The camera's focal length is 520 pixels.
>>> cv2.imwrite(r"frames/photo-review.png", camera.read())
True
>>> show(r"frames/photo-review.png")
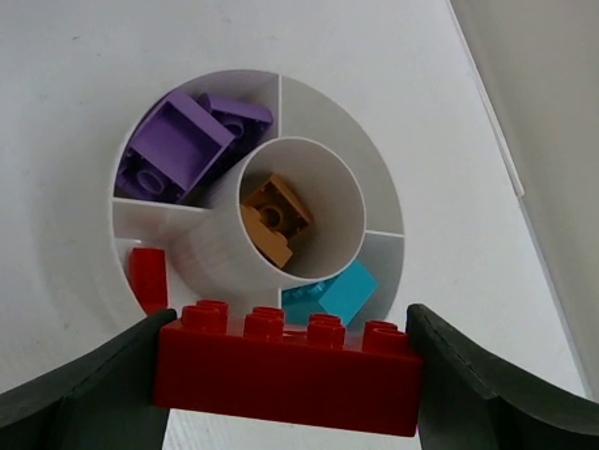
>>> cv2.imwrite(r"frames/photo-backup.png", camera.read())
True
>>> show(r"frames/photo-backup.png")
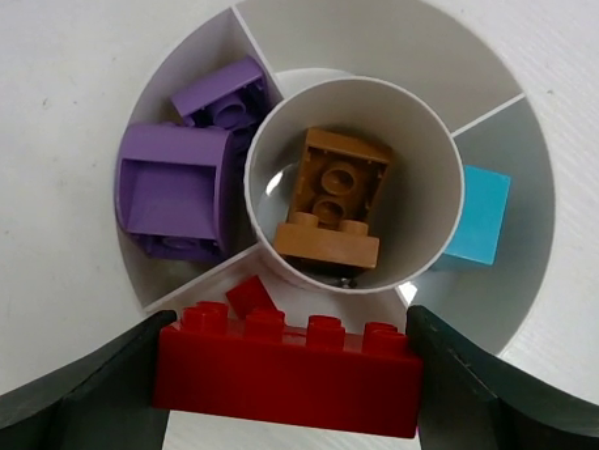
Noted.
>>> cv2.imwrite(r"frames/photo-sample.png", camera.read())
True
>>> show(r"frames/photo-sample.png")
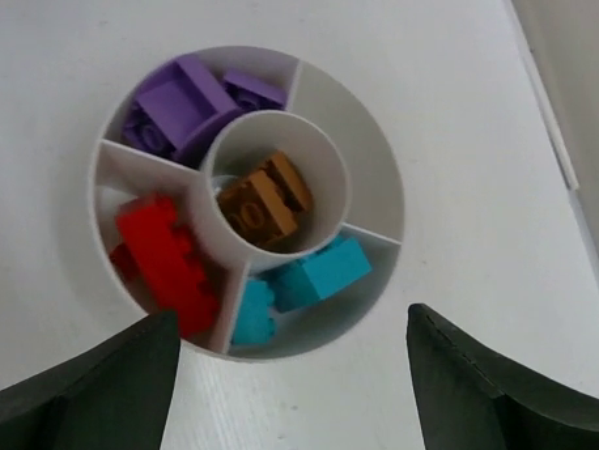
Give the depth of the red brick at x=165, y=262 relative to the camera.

Around 230 millimeters

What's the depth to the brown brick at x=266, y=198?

Around 234 millimeters

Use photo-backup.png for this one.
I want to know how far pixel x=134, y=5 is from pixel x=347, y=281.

Around 192 millimeters

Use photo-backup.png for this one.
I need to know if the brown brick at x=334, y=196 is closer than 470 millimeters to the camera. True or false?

True

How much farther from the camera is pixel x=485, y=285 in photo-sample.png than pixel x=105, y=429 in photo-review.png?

294 millimeters

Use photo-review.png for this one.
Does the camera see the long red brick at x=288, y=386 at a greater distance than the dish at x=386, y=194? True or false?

False

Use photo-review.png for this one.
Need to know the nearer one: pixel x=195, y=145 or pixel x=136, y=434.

Pixel x=136, y=434

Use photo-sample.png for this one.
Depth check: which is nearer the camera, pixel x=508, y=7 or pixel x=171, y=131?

Pixel x=171, y=131

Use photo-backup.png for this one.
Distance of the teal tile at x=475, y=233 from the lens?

Around 174 millimeters

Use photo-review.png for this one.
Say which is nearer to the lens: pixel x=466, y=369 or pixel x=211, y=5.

Pixel x=466, y=369

